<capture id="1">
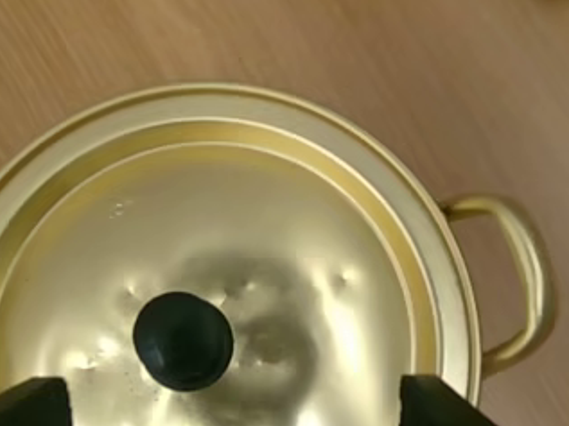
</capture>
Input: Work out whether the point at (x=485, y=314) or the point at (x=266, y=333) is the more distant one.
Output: point at (x=485, y=314)
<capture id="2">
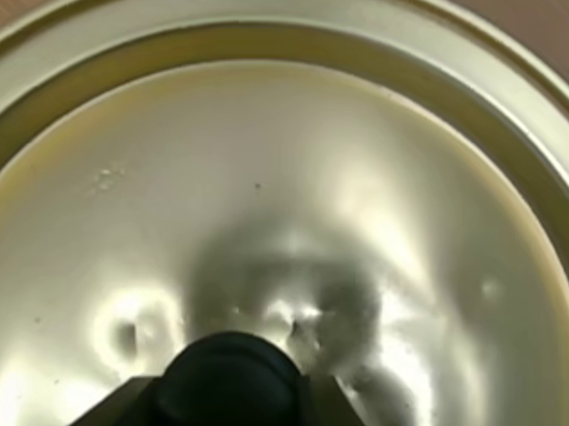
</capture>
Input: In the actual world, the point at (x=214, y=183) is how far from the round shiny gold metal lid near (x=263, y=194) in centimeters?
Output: 1
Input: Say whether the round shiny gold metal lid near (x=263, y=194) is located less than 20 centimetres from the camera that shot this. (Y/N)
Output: Y
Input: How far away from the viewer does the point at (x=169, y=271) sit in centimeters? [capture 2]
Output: 15
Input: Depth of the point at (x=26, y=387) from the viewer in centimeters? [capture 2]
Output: 14
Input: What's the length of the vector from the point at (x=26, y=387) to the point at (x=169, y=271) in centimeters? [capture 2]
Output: 4
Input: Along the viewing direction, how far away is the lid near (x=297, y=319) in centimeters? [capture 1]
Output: 21
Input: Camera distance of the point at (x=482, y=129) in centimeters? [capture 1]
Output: 30
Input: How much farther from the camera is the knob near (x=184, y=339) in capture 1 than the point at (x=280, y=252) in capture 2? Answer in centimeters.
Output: 4
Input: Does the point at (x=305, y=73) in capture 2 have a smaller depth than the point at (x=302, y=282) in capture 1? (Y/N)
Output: Y
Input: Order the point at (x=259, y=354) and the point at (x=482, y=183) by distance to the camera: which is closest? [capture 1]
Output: point at (x=259, y=354)
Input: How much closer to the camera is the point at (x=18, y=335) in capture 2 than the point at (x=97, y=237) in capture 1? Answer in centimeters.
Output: 8
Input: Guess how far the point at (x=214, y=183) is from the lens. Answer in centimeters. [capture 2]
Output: 15
